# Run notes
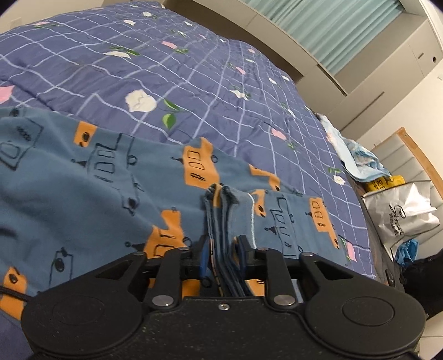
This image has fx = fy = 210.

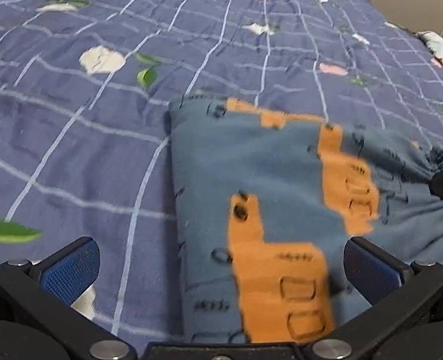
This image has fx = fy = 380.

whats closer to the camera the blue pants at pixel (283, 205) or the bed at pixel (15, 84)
blue pants
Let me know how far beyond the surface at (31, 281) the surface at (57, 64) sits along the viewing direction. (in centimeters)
21.0
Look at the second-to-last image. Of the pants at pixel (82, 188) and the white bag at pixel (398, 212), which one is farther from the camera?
white bag
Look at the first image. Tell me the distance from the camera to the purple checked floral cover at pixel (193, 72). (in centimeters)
39.0
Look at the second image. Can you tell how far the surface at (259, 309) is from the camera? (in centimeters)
15.7
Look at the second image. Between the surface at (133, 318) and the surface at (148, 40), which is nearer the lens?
surface at (133, 318)
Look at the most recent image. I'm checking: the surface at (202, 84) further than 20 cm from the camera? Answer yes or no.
yes
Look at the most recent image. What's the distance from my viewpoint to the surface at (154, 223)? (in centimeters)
20.3
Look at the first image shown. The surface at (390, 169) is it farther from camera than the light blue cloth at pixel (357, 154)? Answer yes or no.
yes
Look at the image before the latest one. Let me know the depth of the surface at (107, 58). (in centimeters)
24.0
